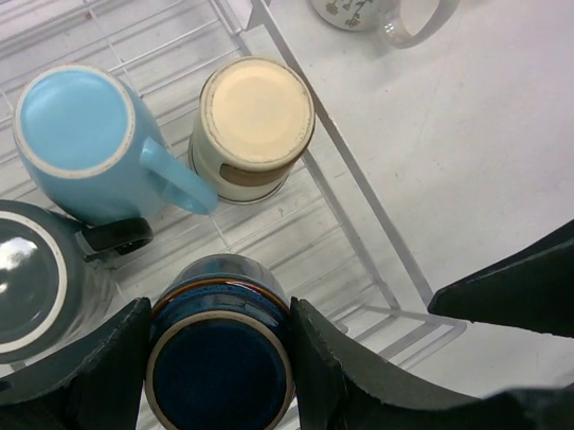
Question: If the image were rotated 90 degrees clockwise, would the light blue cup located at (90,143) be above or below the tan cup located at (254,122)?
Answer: above

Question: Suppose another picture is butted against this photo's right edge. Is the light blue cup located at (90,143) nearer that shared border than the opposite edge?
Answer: no

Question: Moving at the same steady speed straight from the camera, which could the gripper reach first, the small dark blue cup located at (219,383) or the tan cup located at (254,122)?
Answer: the small dark blue cup

